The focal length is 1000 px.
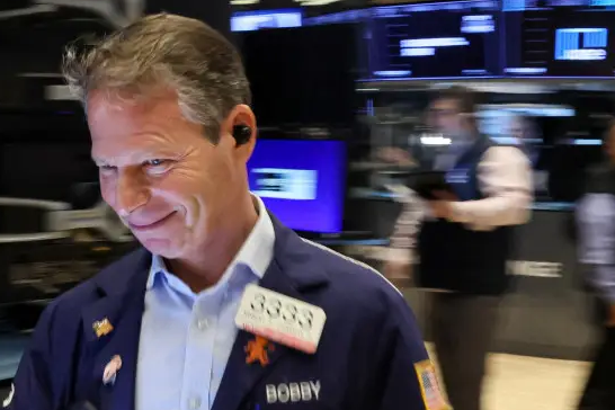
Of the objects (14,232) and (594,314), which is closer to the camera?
(14,232)

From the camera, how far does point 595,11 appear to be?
8.00 metres

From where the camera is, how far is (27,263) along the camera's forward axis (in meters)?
2.49

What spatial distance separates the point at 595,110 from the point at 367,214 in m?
5.28

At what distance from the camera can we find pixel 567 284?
7.96m

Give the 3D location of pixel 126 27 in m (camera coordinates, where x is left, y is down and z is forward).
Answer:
(0.21, -0.21, 1.18)

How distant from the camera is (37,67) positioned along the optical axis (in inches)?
101

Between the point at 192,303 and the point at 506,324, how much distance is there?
23.5 feet

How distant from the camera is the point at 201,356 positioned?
120cm

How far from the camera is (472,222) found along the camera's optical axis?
4531 millimetres

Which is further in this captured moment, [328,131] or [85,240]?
[328,131]

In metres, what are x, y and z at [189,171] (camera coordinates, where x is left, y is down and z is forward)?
(0.14, -0.04, 1.14)

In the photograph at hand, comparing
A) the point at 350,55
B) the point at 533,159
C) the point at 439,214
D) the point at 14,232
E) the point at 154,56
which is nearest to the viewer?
the point at 154,56

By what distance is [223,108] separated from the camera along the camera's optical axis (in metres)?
1.17

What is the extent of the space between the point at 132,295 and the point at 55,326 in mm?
129

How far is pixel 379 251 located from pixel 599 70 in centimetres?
428

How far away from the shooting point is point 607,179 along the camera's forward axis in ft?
16.2

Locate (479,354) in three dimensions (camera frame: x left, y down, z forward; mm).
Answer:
(-782, 688, 4666)

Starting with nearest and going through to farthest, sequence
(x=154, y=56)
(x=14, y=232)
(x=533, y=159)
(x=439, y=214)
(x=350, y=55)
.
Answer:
(x=154, y=56) → (x=14, y=232) → (x=350, y=55) → (x=439, y=214) → (x=533, y=159)

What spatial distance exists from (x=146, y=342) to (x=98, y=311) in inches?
3.2

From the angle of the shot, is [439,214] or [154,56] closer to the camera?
[154,56]

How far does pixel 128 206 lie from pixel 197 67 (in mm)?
178

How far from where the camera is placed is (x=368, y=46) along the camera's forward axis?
8.54 meters
